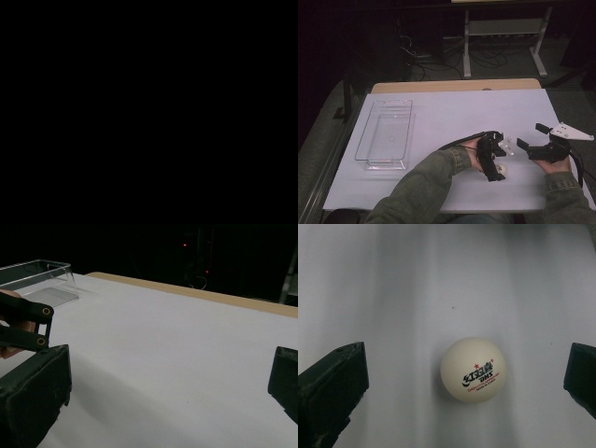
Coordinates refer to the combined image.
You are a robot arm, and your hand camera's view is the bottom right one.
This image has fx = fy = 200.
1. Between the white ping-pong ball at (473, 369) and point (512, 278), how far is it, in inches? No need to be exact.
4 inches
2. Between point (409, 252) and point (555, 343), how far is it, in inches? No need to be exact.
5 inches
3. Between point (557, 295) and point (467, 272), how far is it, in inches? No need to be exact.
3 inches
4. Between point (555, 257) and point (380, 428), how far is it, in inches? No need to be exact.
7 inches
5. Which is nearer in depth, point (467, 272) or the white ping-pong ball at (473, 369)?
The white ping-pong ball at (473, 369)
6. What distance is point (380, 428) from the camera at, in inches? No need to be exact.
5 inches
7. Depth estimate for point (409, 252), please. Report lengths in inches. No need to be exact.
7 inches
